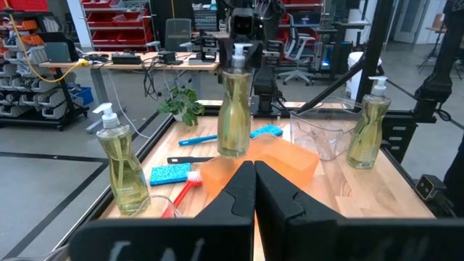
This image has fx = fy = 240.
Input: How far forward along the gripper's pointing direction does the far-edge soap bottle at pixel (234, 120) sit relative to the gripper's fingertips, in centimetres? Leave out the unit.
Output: 37.0
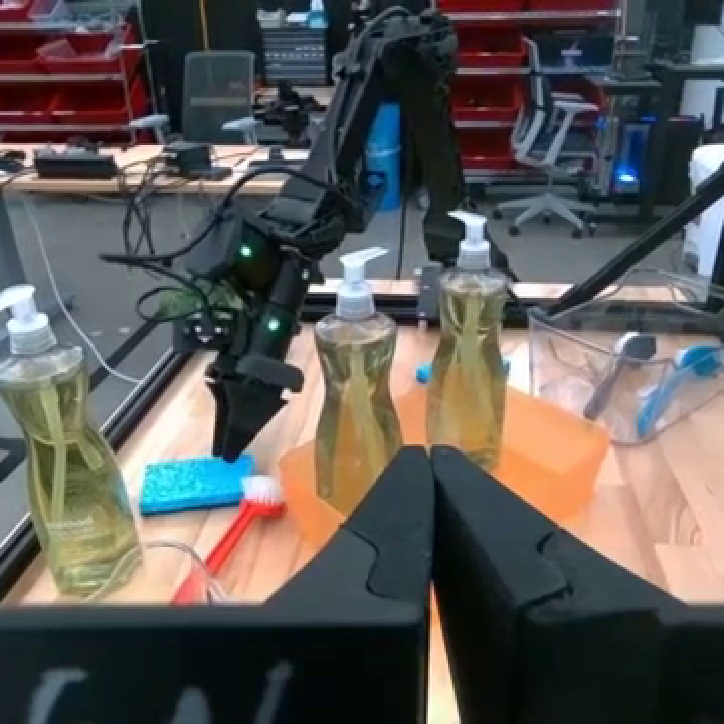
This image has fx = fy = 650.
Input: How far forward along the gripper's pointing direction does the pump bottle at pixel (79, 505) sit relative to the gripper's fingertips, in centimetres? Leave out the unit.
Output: 32.3
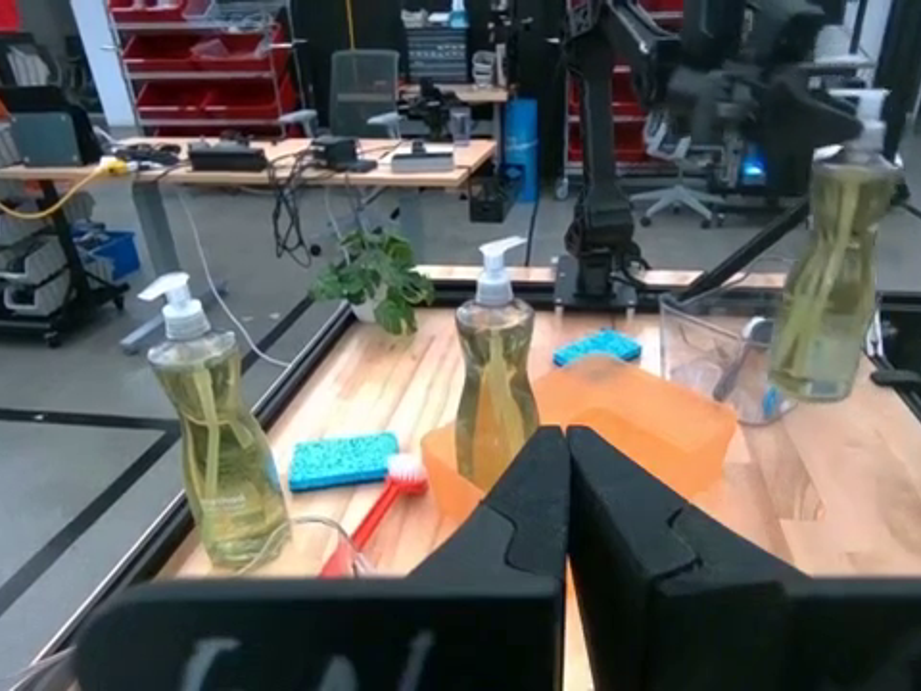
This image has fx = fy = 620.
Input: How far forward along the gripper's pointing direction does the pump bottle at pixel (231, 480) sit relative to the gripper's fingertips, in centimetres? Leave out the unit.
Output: 32.3
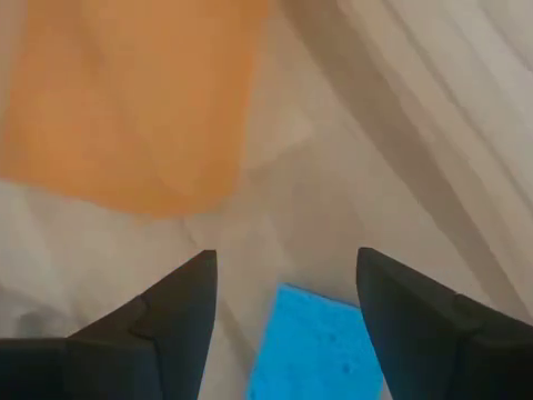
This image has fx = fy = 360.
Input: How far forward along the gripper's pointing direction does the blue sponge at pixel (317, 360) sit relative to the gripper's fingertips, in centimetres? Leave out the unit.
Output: 4.2
